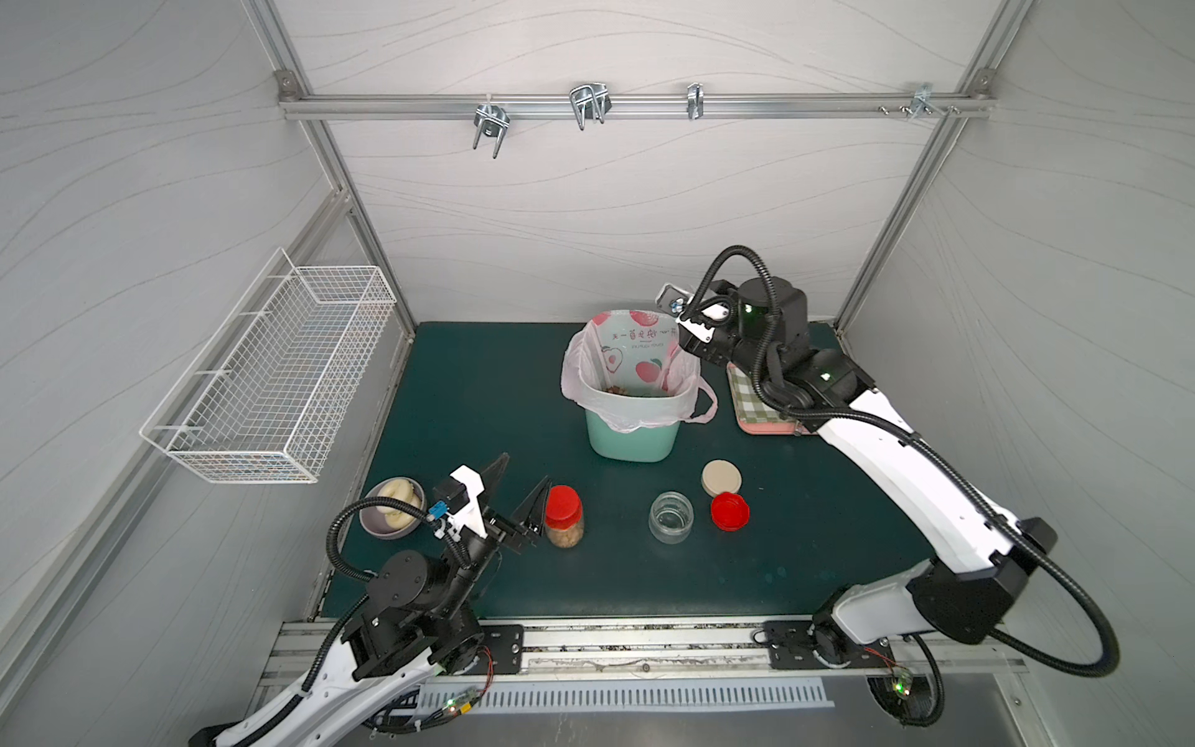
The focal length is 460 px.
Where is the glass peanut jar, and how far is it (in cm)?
(671, 514), 90.4 cm
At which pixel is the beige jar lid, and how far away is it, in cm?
(720, 475), 94.2 cm
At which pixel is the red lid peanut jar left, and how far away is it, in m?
(562, 516), 0.770 m
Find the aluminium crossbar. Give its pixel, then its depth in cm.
(876, 106), 81.3 cm
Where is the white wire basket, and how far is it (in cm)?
(279, 389), 70.2 cm
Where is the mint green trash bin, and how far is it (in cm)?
(656, 442), 93.3 cm
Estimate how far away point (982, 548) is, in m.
0.406
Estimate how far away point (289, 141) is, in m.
0.793
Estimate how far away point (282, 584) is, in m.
0.771
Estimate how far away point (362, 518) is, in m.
0.831
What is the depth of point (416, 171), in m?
0.942
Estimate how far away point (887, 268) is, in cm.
110.0
